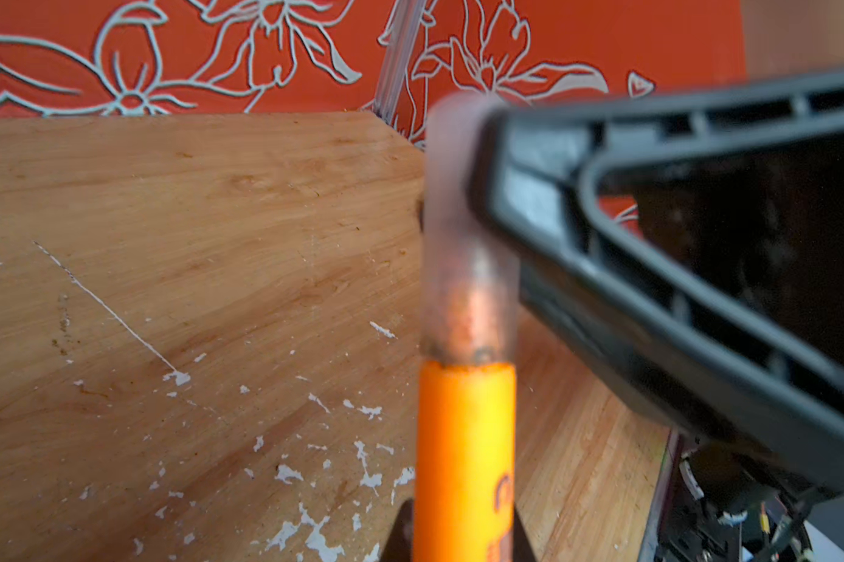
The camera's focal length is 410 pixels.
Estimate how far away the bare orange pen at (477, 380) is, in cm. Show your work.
Physical span ~ 1.4 cm
Edges: (421, 379), (515, 382)
Span in pixels = sqrt((515 - 421)**2 + (382 - 379)**2) = 94 px
Distance = focal length * physical span / span in pixels = 410 * 1.4 / 94 = 6.1 cm
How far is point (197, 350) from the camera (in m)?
0.323
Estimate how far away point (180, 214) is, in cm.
42.1
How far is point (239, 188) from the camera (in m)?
0.489
